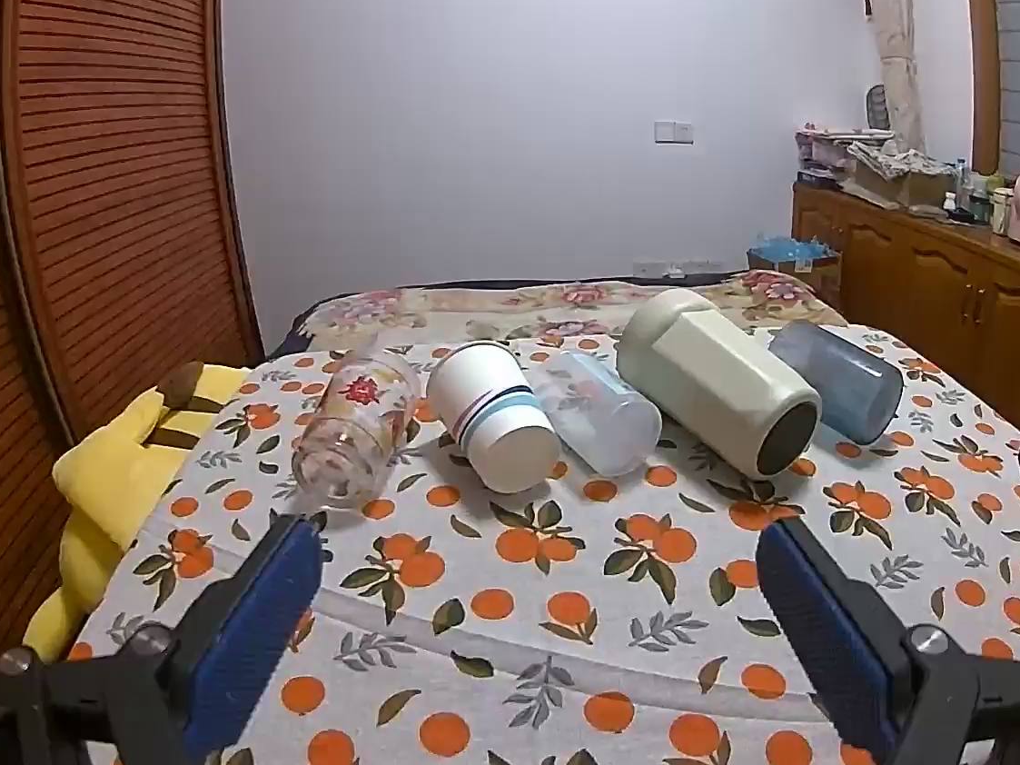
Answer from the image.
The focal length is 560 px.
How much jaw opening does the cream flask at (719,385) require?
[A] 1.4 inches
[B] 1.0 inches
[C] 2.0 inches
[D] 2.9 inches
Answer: D
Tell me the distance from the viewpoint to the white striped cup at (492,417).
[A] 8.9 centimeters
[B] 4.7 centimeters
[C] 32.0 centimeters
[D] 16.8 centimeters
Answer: C
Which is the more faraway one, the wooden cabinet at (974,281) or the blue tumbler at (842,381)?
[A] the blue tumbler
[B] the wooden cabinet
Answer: B
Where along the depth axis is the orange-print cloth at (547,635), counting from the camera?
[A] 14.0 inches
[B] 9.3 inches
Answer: B
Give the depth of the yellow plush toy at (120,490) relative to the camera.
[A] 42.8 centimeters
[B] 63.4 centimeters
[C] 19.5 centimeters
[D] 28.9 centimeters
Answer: A
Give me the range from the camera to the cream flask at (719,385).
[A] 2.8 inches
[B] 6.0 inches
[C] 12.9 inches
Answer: C
